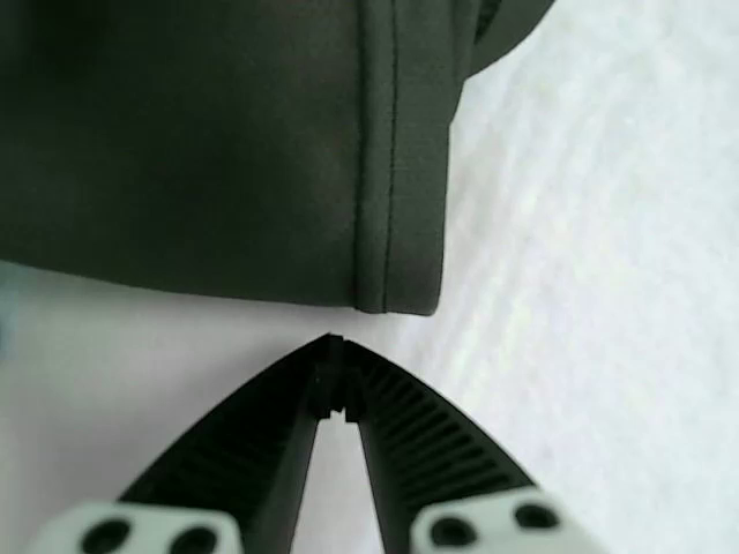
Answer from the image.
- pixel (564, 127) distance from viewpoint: 13.6 cm
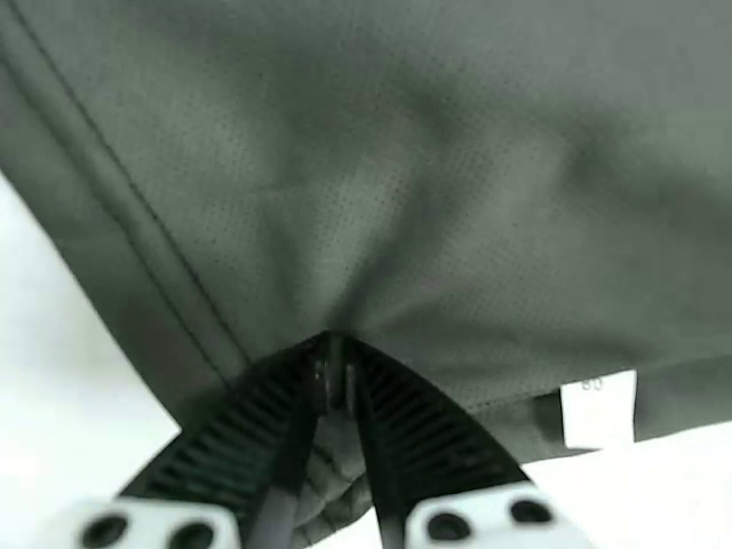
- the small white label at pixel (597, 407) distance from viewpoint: 13.7 cm
